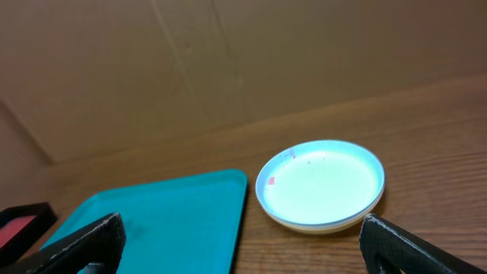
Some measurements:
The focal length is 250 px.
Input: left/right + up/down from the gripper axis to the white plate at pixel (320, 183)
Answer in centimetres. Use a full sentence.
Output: To center the white plate at pixel (320, 183) on the tool axis, the gripper moves 12.3 cm right and 15.8 cm down.
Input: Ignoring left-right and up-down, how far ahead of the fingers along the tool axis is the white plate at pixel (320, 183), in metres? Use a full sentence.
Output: For the fingertips to be even with the white plate at pixel (320, 183), the arm must advance 0.250 m.
